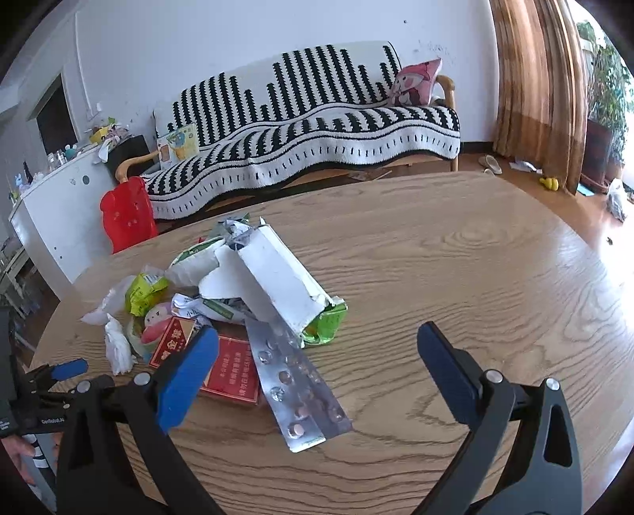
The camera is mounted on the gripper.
range the torn white carton @ (x=277, y=285) to the silver blister pack @ (x=297, y=384) - 7.7 cm.
3D dist the spot at (x=157, y=164) to the red cigarette box @ (x=232, y=372) - 154.7 cm.
proximity winner the torn white carton @ (x=277, y=285) vs the silver blister pack @ (x=297, y=384) - The silver blister pack.
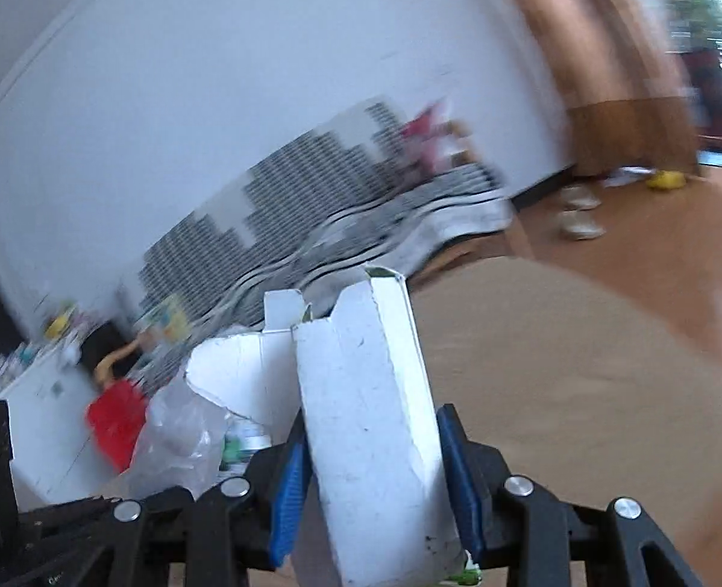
range the spot at (x=563, y=452) to the red dustpan @ (x=117, y=416) - 140.3 cm.
3D dist the spot at (x=440, y=504) to the spot at (x=75, y=371) - 214.9 cm.
proximity winner the red dustpan @ (x=117, y=416) vs the spot at (x=75, y=371) - The red dustpan @ (x=117, y=416).
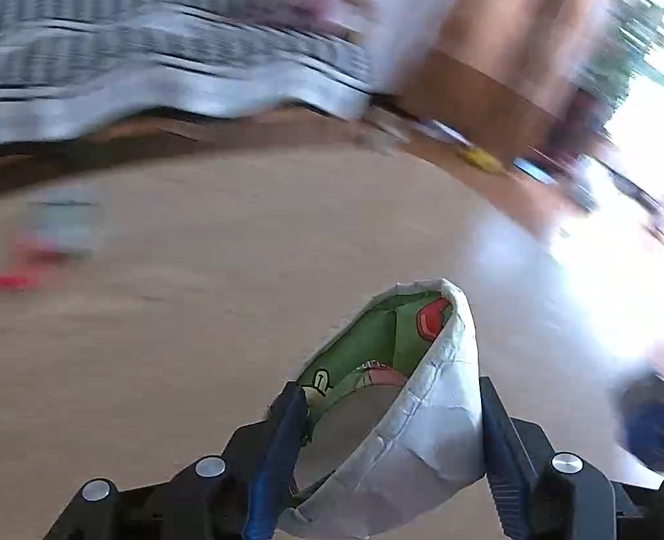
range the spot at (x=455, y=119) to the round wooden table @ (x=89, y=389) - 233.3 cm.
3D dist the spot at (x=608, y=92) to the spot at (x=296, y=455) - 293.7 cm.
proximity winner the spot at (x=583, y=309) vs the round wooden table @ (x=89, y=389) - The round wooden table @ (x=89, y=389).
